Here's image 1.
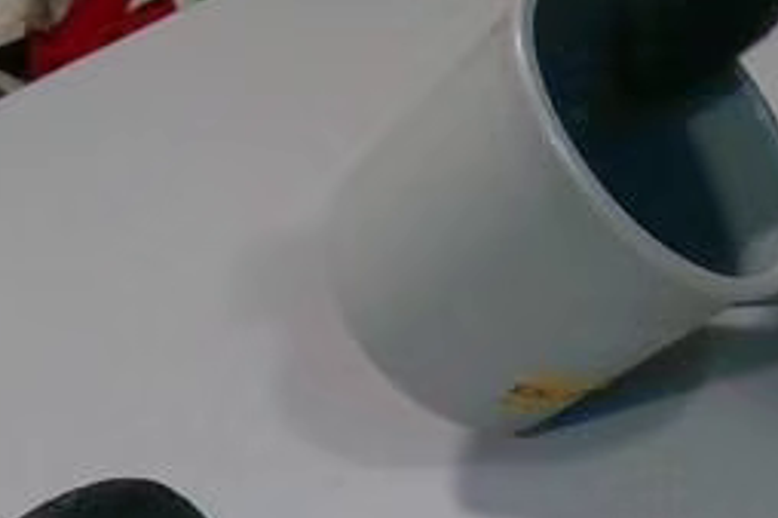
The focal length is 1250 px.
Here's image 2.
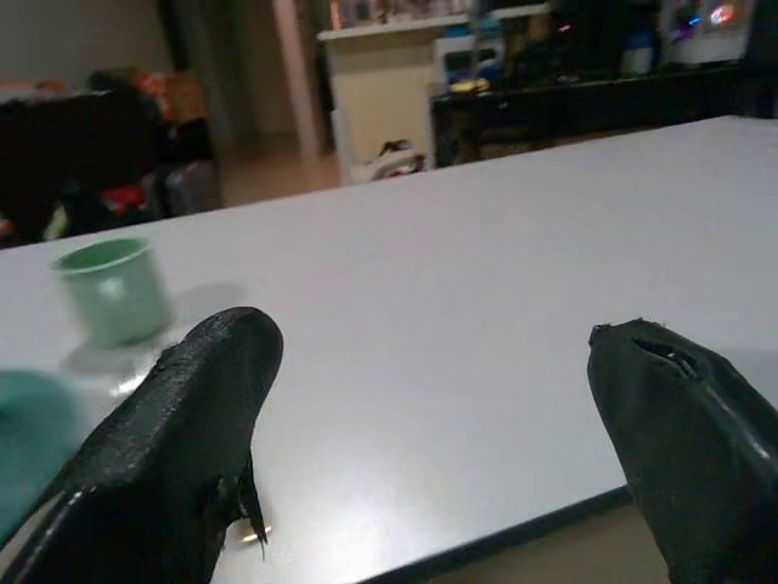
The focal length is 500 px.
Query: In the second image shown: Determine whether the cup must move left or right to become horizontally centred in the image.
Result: right
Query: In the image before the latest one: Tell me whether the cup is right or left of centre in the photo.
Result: right
